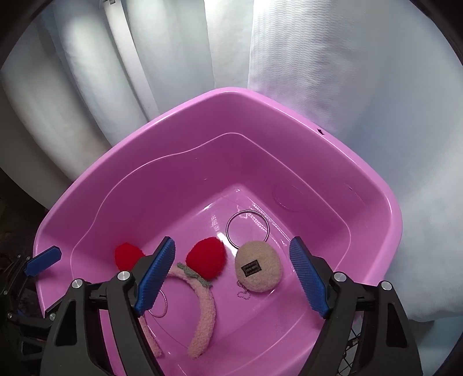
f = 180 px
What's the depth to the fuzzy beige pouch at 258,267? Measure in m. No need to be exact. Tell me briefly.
The z-distance from the camera to the fuzzy beige pouch at 258,267 is 0.23 metres.
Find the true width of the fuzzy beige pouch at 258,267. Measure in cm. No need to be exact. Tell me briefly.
To fit around the fuzzy beige pouch at 258,267, the fingers should spread 6 centimetres.
